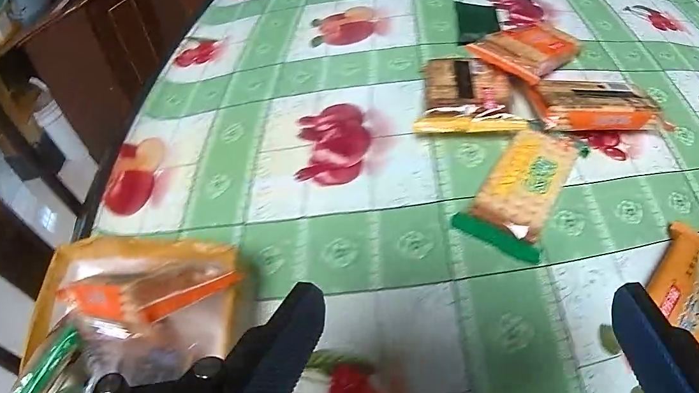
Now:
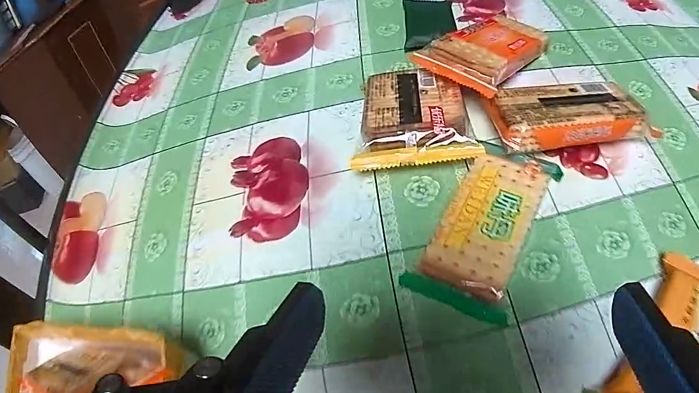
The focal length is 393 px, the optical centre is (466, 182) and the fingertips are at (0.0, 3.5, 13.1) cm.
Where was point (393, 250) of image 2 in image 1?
[445, 198]
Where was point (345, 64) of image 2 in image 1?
[403, 50]
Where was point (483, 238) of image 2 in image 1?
[524, 191]
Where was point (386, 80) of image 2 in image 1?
[443, 64]
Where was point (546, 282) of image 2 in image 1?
[573, 235]
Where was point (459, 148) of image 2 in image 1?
[505, 122]
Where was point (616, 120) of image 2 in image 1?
[635, 112]
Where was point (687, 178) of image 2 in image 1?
[694, 168]
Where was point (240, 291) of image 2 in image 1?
[303, 224]
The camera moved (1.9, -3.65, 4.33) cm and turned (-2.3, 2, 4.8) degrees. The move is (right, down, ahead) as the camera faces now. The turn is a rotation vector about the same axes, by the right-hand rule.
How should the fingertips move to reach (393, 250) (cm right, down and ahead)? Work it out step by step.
In image 1: (445, 198)
Lens distortion: small
With the camera's turn undone = (445, 198) rotated by (2.3, -2, -4.8) degrees = (432, 185)
Disparity in y = 185 - 250 = -65 px
Pixels from centre = 185 - 182 = 3 px
Depth = (focal length * move down - pixels from centre * move ahead) / disparity = (393 * (-3.65) - 3 * 4.33) / (-65) = (-1434.45 - 12.99) / (-65) = -1447.44 / (-65) = 22.3 cm
Right of the camera: about -4.3 cm
Down from the camera: about 3.9 cm
From the fingertips = (right, down, depth) - fingertips = (-4.3, 3.9, 22.3) - (0.0, 3.5, 13.1) = (-4.3, 0.4, 9.2) cm
Is that point where the fingertips would close? no
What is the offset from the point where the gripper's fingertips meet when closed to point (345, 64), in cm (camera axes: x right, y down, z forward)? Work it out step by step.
In image 1: (403, 50)
Lens distortion: too large to triangulate
Estimated depth: about 31.8 cm
Right of the camera: about -10.5 cm
Down from the camera: about -10.2 cm
From the fingertips = (right, down, depth) - fingertips = (-10.5, -10.2, 31.8) - (0.0, 3.5, 13.1) = (-10.5, -13.7, 18.7) cm
Is that point where the fingertips would close? no
